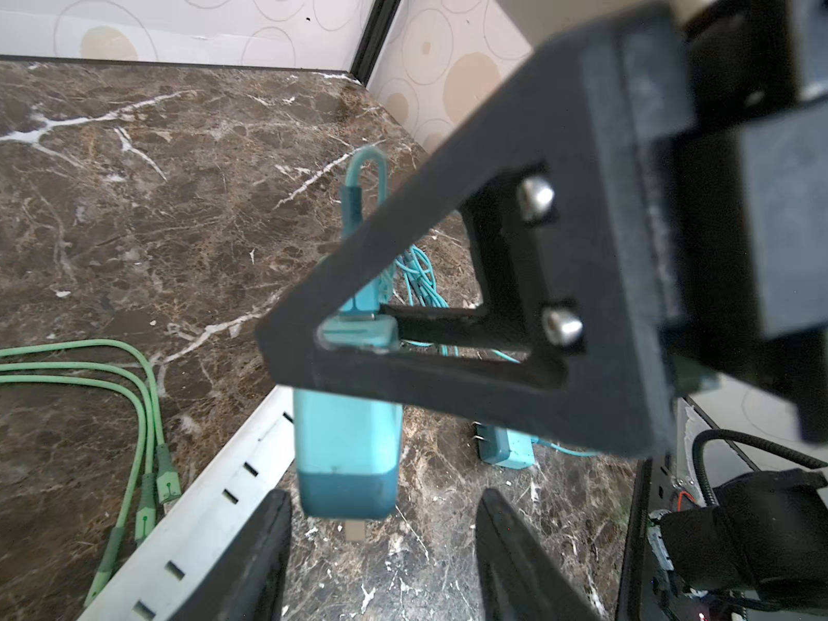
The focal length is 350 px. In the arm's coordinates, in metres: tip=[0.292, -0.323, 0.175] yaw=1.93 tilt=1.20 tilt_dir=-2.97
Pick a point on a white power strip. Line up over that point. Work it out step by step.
White power strip: pixel (157, 578)
Where the gripper would land: (383, 506)
Error right in the image ~ -0.053 m
Error up in the image ~ -0.012 m
Image right, in the arm's axes = (cos(yaw), sin(yaw)) = (cos(1.93), sin(1.93)) = (-0.352, 0.936)
Image up, in the arm's axes = (-sin(yaw), cos(yaw)) = (-0.936, -0.352)
Move = error right * image right + error up * image up = -0.053 * (-0.352, 0.936) + (-0.012) * (-0.936, -0.352) = (0.030, -0.045) m
New position = tip + move = (0.292, -0.323) + (0.030, -0.045) = (0.322, -0.368) m
Length of the move = sqrt(0.030**2 + (-0.045)**2) = 0.054 m
Lined up before moving (within 0.02 m)? 0.054 >= 0.02, so no
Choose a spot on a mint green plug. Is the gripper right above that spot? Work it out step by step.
Mint green plug: pixel (167, 479)
Where the gripper would land: (383, 506)
Error right in the image ~ -0.066 m
Error up in the image ~ 0.035 m
Image right, in the arm's axes = (cos(yaw), sin(yaw)) = (cos(1.93), sin(1.93)) = (-0.352, 0.936)
Image up, in the arm's axes = (-sin(yaw), cos(yaw)) = (-0.936, -0.352)
Move = error right * image right + error up * image up = -0.066 * (-0.352, 0.936) + 0.035 * (-0.936, -0.352) = (-0.010, -0.074) m
New position = tip + move = (0.292, -0.323) + (-0.010, -0.074) = (0.282, -0.397) m
Length of the move = sqrt((-0.010)**2 + (-0.074)**2) = 0.075 m
Lined up (within 0.02 m)? 0.075 >= 0.02, so no
